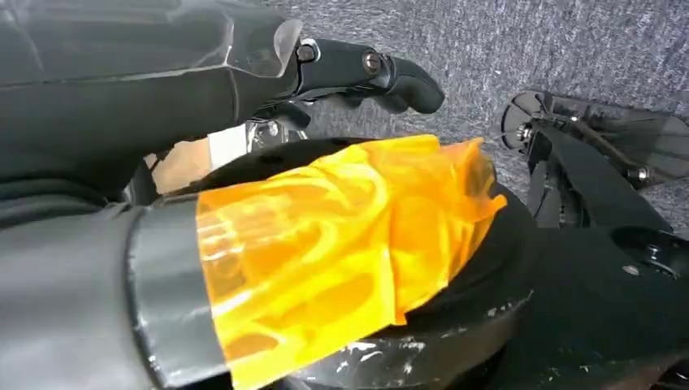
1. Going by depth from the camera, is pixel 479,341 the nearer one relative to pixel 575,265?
Yes
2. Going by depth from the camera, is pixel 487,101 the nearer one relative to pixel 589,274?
No
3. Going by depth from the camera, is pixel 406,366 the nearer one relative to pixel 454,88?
Yes
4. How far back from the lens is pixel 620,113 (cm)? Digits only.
53.3
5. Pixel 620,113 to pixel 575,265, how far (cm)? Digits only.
50.7
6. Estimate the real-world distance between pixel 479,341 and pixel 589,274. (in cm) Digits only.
11.6
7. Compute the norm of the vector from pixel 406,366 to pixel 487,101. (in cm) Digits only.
68.1
